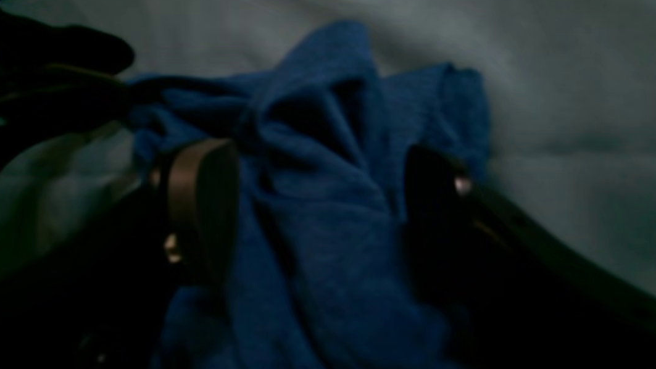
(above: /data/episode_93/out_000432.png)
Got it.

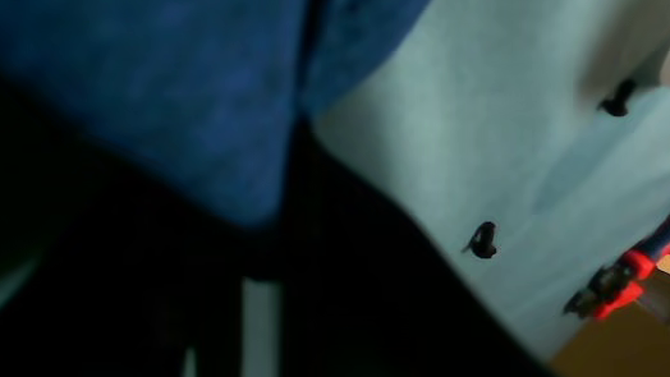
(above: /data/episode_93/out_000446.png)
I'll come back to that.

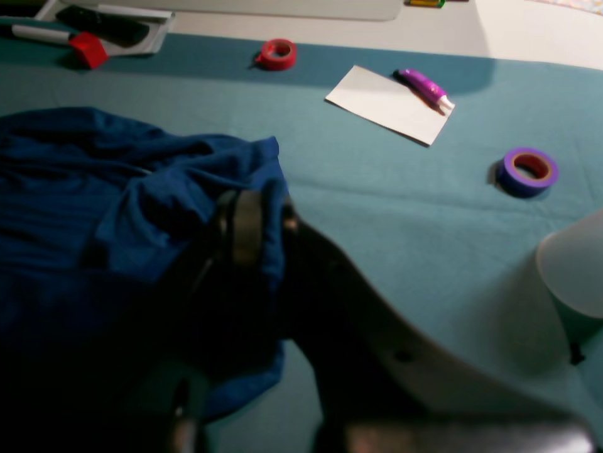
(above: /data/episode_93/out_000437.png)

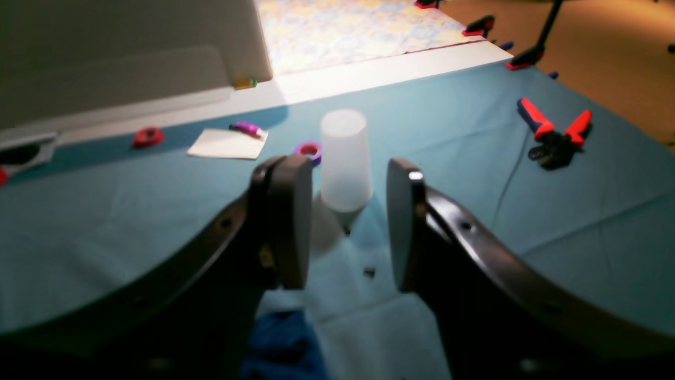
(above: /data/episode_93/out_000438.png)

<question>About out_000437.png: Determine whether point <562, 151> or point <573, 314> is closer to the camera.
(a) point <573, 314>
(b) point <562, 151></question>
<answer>a</answer>
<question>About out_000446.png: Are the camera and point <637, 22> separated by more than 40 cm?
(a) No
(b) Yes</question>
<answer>a</answer>
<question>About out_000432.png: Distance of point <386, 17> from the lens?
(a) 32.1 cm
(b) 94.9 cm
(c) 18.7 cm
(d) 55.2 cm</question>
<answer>c</answer>
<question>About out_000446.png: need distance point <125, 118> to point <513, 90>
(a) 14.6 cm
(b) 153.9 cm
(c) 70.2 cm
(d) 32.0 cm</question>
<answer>a</answer>
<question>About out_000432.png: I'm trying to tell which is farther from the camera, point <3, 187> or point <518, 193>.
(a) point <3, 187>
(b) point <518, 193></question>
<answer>a</answer>
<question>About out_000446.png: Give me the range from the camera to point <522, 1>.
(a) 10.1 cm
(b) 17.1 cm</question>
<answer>b</answer>
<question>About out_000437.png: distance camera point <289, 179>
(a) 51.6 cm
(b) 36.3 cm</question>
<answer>b</answer>
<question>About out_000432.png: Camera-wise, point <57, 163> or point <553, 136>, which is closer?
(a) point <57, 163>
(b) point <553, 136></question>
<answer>b</answer>
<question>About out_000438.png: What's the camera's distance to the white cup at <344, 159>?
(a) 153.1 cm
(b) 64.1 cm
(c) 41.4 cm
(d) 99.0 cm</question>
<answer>c</answer>
